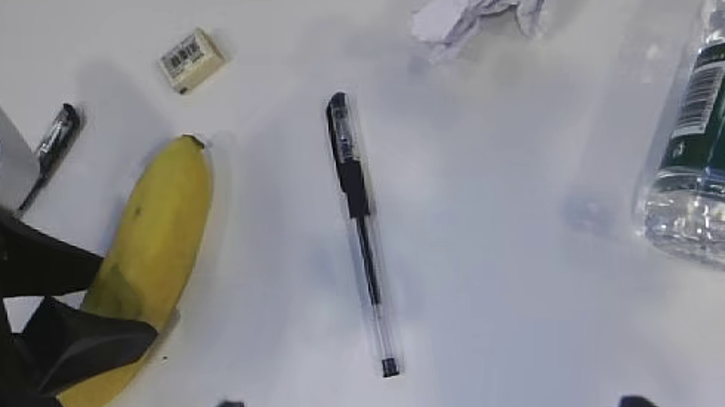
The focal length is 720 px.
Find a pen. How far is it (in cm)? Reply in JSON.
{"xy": [348, 163], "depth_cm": 37.6}
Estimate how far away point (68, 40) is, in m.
0.445
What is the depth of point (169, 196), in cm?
37.0
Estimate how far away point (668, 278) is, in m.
0.335
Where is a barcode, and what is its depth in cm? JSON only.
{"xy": [706, 80], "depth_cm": 29.6}
